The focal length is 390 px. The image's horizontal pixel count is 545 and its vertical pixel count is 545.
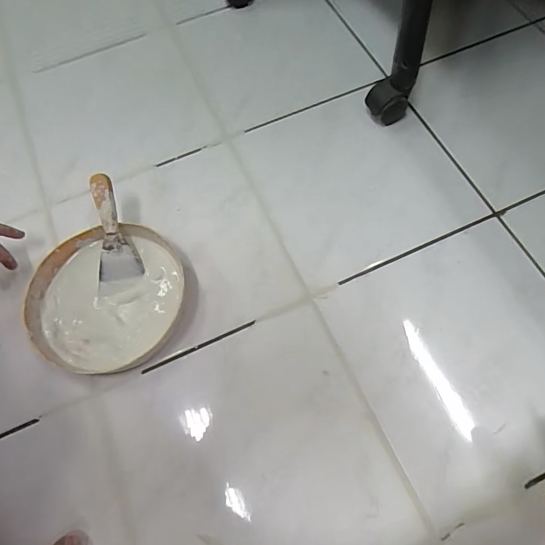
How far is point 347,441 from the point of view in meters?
0.464

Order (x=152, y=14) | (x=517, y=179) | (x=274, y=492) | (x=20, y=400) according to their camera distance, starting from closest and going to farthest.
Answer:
1. (x=274, y=492)
2. (x=20, y=400)
3. (x=517, y=179)
4. (x=152, y=14)

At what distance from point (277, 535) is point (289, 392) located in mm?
152

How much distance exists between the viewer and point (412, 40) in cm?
58.5

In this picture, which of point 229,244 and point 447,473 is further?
point 229,244

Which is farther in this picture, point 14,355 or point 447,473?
point 14,355

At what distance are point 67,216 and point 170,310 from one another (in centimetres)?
23.4

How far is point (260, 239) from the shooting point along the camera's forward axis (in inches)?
22.11

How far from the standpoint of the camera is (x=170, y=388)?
0.496m

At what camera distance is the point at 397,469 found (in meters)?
0.455

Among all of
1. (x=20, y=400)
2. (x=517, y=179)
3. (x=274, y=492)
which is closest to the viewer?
(x=274, y=492)

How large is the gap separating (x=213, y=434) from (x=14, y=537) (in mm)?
236

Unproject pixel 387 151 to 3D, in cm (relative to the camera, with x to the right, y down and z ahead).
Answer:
(18.6, -19.6, 63.4)

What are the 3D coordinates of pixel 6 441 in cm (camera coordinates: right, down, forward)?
(-32.1, 20.4, 47.4)

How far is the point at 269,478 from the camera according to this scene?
45.4 centimetres

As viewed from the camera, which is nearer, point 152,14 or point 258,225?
point 258,225

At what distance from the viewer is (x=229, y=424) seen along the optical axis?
47.9 centimetres

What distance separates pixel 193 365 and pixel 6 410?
0.809 ft

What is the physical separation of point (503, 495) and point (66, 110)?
1.009 meters

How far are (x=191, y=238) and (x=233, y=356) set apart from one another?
0.180m

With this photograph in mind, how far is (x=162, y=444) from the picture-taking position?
1.544 ft

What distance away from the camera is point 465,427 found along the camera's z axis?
46.8cm

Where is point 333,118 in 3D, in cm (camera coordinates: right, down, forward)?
(10.3, -26.0, 66.2)
